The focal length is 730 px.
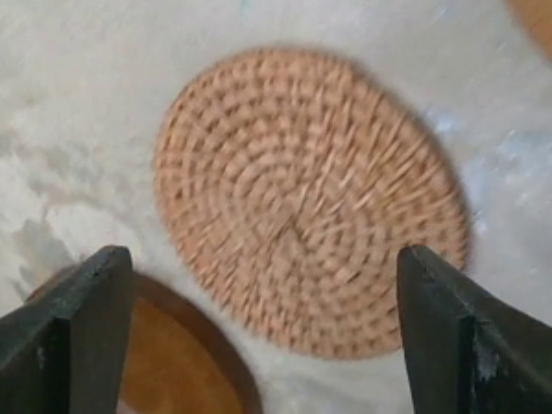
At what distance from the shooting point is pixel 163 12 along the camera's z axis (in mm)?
207

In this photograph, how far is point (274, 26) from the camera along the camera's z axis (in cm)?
19.3

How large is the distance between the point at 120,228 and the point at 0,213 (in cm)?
6.1

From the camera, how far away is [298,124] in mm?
197

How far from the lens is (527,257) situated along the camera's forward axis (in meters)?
0.191

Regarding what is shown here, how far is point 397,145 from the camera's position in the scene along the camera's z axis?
187 millimetres

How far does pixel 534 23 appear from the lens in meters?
0.157

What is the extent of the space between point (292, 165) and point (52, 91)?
0.301 ft

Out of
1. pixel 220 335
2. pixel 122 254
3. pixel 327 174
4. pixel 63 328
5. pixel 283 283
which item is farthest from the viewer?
pixel 220 335

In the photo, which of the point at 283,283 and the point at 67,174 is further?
the point at 67,174

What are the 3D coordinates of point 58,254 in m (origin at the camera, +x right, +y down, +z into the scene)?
(-0.084, 0.018, 0.280)

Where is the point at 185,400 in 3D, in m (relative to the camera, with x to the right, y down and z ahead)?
(-0.034, 0.072, 0.273)

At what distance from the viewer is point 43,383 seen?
9.1 cm

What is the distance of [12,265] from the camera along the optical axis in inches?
11.73

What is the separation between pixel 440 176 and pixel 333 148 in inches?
1.16

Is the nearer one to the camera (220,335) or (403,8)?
(403,8)

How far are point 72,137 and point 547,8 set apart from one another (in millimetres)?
159

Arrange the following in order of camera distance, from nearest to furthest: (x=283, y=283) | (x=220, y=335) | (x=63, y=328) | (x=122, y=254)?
1. (x=63, y=328)
2. (x=122, y=254)
3. (x=283, y=283)
4. (x=220, y=335)

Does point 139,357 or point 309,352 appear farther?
point 139,357

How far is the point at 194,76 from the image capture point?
8.27 inches

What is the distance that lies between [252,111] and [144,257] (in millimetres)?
82

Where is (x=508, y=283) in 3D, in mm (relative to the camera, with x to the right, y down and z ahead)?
(63, 21, 197)

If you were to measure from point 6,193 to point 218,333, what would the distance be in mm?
99
